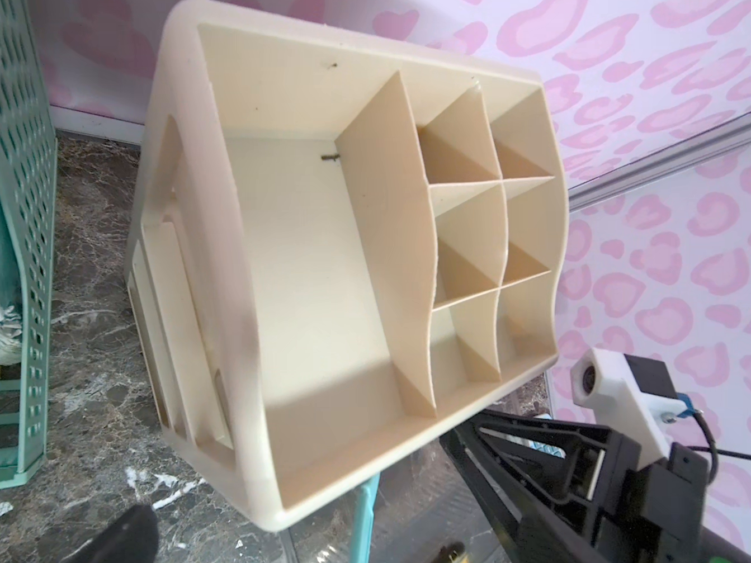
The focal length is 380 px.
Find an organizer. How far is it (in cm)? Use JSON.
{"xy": [346, 235], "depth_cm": 19.3}
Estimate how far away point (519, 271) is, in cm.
23.0
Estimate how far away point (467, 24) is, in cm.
32.5
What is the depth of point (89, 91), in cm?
33.5
